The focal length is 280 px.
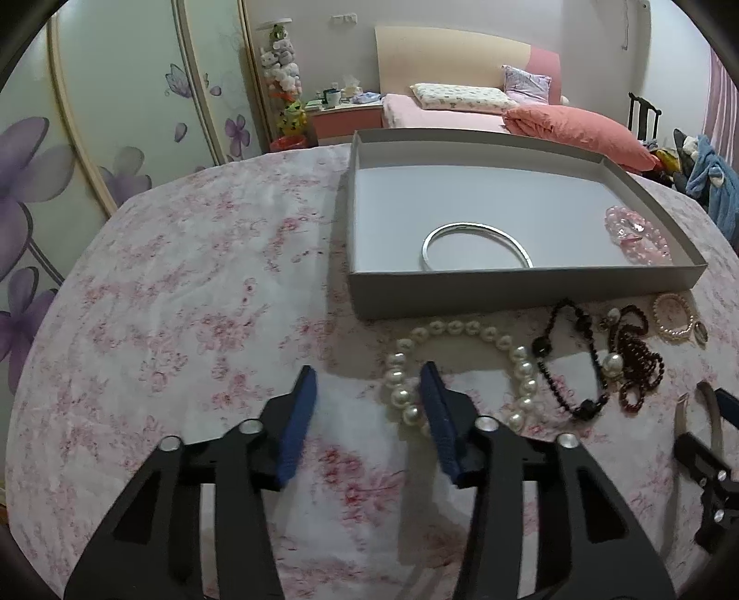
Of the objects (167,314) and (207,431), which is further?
(167,314)

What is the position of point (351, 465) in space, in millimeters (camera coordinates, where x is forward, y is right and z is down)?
(102, -7, 68)

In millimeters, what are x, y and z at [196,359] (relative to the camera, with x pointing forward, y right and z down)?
(138, -98, 34)

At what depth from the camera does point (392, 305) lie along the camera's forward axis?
137 mm

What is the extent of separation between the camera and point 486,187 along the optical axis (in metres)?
0.228

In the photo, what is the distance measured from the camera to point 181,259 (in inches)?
7.78

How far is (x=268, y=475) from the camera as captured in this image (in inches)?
2.37

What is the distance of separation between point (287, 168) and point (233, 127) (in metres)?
1.522

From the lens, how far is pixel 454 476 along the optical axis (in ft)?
0.210

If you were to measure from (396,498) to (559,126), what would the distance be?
128.9 centimetres

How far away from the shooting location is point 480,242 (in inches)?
7.05

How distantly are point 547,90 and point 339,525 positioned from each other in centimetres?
253.3

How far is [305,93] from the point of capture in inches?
64.76

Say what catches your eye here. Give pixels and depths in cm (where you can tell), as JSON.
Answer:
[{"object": "white pearl bracelet", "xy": [462, 365]}, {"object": "bed", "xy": [444, 118], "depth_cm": 125.6}, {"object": "patterned pillow", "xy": [457, 96], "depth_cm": 134.1}, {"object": "folded coral duvet", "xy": [578, 129], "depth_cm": 77.5}, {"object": "tabletop", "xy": [194, 296], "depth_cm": 17.0}, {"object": "pale wooden headboard", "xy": [444, 56]}]

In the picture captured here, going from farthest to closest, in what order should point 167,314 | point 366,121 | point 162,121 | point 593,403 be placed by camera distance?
point 366,121 > point 162,121 > point 167,314 > point 593,403

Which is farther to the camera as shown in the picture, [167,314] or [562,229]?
[562,229]

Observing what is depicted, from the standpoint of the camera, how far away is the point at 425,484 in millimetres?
95

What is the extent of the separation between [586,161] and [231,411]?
1.411 feet
